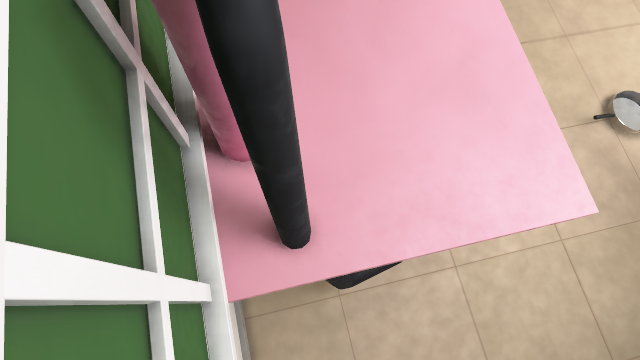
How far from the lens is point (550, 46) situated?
1941 millimetres

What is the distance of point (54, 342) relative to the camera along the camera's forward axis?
0.24 meters

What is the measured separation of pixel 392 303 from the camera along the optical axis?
148.3 cm

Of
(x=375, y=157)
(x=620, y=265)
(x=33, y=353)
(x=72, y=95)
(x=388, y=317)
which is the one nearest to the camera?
(x=33, y=353)

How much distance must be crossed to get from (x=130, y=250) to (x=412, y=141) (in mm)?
675

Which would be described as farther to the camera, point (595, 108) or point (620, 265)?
point (595, 108)

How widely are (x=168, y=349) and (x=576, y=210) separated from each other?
898mm

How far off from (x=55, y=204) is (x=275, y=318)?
1275mm

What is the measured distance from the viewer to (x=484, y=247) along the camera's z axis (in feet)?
5.19

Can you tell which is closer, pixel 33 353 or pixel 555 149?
pixel 33 353

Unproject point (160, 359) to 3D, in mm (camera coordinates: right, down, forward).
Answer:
(-163, 183, 379)

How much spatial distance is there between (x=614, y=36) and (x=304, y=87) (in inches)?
79.45

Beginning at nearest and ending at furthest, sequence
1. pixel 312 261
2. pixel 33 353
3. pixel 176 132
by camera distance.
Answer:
pixel 33 353, pixel 176 132, pixel 312 261

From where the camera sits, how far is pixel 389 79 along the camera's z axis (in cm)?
94.0

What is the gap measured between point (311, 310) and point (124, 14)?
1223 millimetres

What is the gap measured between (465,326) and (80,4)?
1.57 m

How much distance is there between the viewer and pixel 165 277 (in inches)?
16.70

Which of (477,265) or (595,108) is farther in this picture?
(595,108)

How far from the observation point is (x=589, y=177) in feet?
5.64

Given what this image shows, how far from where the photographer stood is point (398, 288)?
150.3cm

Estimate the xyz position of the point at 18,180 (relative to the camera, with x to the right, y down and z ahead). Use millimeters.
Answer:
(-191, 0, 236)

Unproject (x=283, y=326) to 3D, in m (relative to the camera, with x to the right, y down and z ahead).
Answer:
(-0.140, 0.564, 1.429)

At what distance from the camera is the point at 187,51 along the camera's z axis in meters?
0.48
